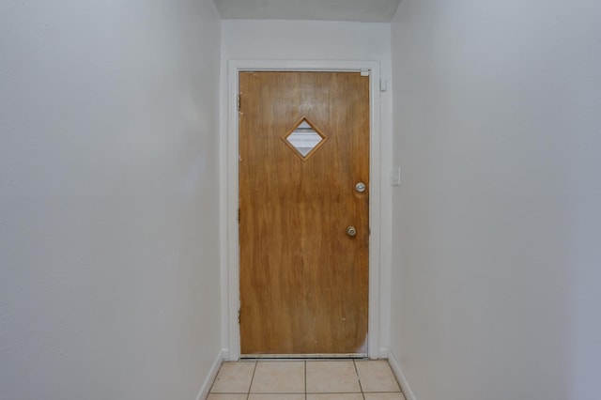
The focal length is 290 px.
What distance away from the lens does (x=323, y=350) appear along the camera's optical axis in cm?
207

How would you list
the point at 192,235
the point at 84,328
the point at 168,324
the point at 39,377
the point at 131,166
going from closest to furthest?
1. the point at 39,377
2. the point at 84,328
3. the point at 131,166
4. the point at 168,324
5. the point at 192,235

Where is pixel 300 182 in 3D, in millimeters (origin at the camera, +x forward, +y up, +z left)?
(2039, 121, 3)

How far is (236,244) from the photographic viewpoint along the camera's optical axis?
204 cm

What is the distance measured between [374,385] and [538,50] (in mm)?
1852

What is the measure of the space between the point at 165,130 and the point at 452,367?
154 centimetres

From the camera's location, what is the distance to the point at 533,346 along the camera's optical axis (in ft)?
2.59

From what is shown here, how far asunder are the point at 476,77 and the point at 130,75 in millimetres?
1184

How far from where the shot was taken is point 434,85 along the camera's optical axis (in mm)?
1376

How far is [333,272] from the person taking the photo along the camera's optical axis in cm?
206

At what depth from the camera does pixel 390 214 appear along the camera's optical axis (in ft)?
6.70

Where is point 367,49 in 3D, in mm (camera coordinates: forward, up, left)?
(2037, 1048, -467)

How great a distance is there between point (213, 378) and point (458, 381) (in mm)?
1422

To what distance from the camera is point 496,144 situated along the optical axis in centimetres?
93

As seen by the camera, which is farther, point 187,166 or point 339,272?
point 339,272

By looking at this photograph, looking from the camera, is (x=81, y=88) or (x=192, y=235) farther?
(x=192, y=235)

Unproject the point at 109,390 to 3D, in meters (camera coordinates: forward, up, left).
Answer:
(0.87, -0.56, 0.57)

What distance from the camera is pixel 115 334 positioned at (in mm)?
896

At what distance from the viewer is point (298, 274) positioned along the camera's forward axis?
206cm

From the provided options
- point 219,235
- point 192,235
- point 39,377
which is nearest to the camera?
point 39,377

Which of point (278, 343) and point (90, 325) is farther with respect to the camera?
point (278, 343)

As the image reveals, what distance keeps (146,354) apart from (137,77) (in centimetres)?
99

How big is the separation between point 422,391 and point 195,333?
1.21m
